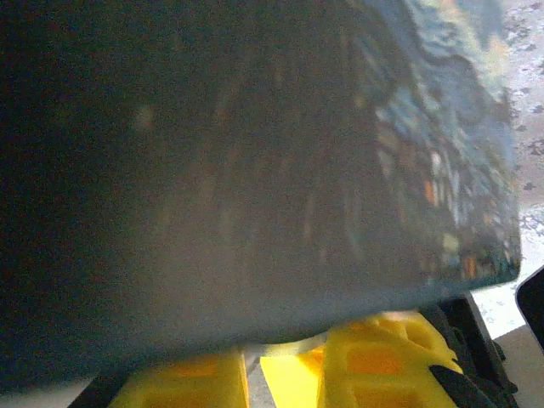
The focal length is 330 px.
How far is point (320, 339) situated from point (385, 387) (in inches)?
0.81

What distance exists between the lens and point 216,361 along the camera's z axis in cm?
6.5

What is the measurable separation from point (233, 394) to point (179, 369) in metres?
0.011

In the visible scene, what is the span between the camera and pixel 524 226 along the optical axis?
526mm

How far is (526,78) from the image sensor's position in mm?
496

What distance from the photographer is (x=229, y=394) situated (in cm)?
5.6

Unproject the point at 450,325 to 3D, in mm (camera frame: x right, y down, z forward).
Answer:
(75, 52, 141)

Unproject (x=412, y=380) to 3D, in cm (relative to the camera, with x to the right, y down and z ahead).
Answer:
(2.4, 3.1, 5.8)

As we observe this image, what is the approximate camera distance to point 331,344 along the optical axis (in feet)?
0.230

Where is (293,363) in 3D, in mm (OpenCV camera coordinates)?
(5, 48, 99)

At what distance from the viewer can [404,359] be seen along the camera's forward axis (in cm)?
6.5

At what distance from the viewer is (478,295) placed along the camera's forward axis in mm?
583

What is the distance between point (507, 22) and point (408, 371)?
2.060 ft

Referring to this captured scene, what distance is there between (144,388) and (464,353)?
0.398 feet

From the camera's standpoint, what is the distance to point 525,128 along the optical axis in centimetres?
50.6

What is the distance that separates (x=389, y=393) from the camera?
58 mm
